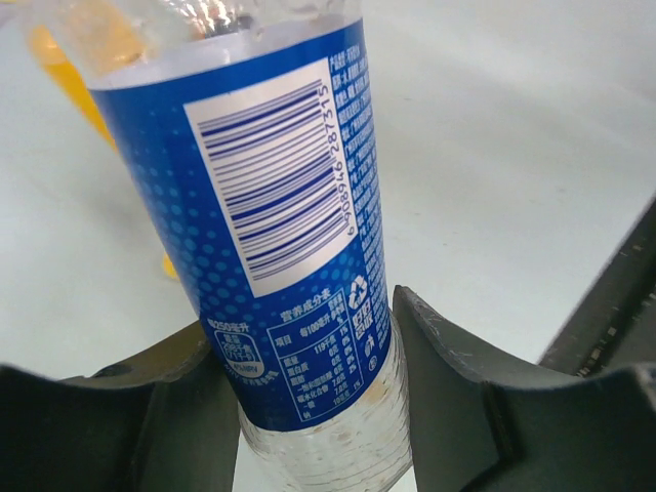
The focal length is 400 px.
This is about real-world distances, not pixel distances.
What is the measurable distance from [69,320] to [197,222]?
348 mm

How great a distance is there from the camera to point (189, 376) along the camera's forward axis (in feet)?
0.26

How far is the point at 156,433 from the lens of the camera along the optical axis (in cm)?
6.5

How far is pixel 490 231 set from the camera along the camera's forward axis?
312mm

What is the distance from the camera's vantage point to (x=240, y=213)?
0.07 m

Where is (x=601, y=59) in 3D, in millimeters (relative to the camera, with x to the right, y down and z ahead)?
(238, -167, 350)

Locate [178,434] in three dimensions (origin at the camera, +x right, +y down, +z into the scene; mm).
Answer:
(-29, 35, 75)

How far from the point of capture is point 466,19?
0.39 m

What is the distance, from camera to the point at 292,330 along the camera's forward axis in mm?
81

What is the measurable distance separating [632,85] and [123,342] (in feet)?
1.57

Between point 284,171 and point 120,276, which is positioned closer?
point 284,171

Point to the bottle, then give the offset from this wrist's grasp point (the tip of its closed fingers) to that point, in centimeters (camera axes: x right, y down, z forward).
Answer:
(297, 235), offset (-0.4, -2.0, -7.7)

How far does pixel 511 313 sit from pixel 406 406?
202mm

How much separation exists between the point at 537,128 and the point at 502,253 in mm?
118

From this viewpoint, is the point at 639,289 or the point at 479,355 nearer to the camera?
the point at 479,355

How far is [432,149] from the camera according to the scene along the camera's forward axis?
1.130ft

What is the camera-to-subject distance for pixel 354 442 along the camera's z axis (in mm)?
104
